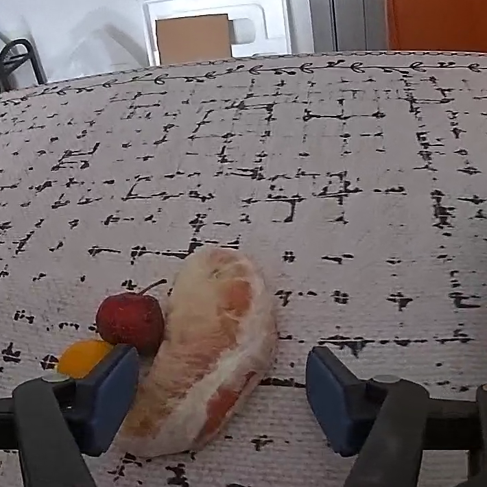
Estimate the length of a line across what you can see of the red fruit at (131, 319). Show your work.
Actual size: about 2.5 cm
Edge pixels: (98, 308), (163, 331)
Apparent size = sqrt((163 - 98)^2 + (331 - 308)^2) = 69 px
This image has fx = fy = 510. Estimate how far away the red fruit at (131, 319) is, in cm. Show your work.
Depth = focal length * actual size / apparent size = 510 * 2.5 / 69 = 18.5 cm
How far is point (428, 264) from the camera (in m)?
0.197
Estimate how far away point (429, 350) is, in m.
0.166
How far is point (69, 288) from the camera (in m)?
0.218
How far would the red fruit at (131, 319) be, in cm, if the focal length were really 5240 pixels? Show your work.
Depth = focal length * actual size / apparent size = 5240 * 2.5 / 69 = 189.9 cm
